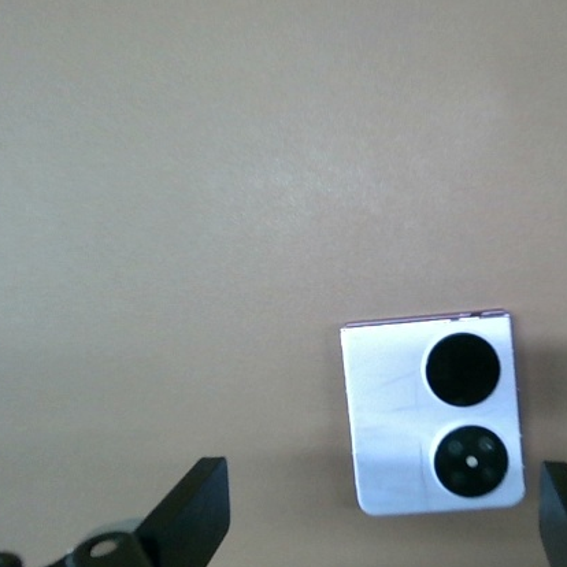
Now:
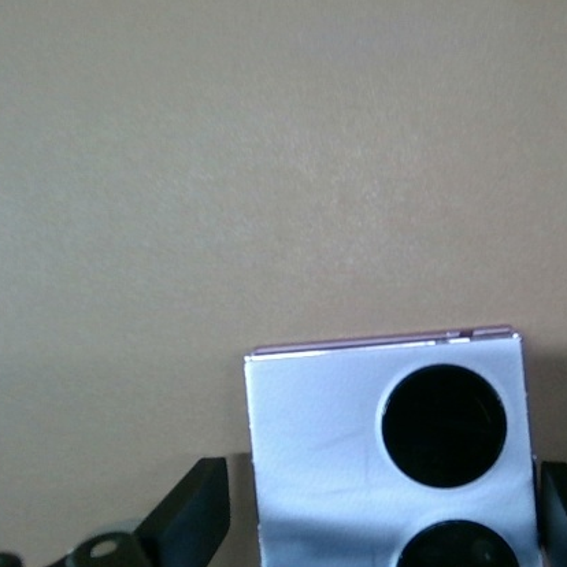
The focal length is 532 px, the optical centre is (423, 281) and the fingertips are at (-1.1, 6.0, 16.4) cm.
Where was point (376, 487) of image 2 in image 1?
[422, 406]
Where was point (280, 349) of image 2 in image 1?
[361, 324]
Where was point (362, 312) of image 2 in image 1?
[409, 300]
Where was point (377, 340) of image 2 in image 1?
[421, 318]
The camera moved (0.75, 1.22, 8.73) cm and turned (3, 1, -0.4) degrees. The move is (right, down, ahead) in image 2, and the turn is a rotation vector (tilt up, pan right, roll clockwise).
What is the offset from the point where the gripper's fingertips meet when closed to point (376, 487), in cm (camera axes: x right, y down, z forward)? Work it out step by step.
Match in image 1: (422, 406)
Lens distortion: small
Corrected for the turn = (422, 406) rotated by (-3, -1, 0.4) degrees = (412, 436)
Disparity in y = 436 - 487 = -51 px
Pixels from centre = 436 - 281 = 155 px
Depth = (focal length * move down - pixels from centre * move ahead) / disparity = (532 * 1.22 - 155 * 8.73) / (-51) = (649.04 - 1353.15) / (-51) = -704.11 / (-51) = 13.8 cm
Right of the camera = (x - centre x) * depth / focal length = (376 - 423) * 13.8 / 532 = -1.2 cm
Down from the camera = (y - centre y) * depth / focal length = (487 - 281) * 13.8 / 532 = 5.3 cm
Offset = (right, down, depth) - fingertips = (-1.2, 5.3, 13.8) - (-1.1, 6.0, 16.4) = (-0.1, -0.7, -2.6) cm
Between the fingers? maybe
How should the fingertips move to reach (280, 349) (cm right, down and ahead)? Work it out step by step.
Match in image 1: (361, 324)
Lens distortion: small
Corrected for the turn = (361, 324) rotated by (-3, -1, 0.4) degrees = (351, 352)
Disparity in x = 351 - 280 = 71 px
Pixels from centre = 351 - 423 = -72 px
Depth = (focal length * move right - pixels from centre * move ahead) / disparity = (532 * 0.75 - (-72) * 8.73) / 71 = (399 - (-628.56)) / 71 = 1027.56 / 71 = 14.5 cm
Right of the camera = (x - centre x) * depth / focal length = (280 - 423) * 14.5 / 532 = -3.9 cm
Down from the camera = (y - centre y) * depth / focal length = (349 - 281) * 14.5 / 532 = 1.9 cm
Offset = (right, down, depth) - fingertips = (-3.9, 1.9, 14.5) - (-1.1, 6.0, 16.4) = (-2.8, -4.1, -1.9) cm
Between the fingers? no
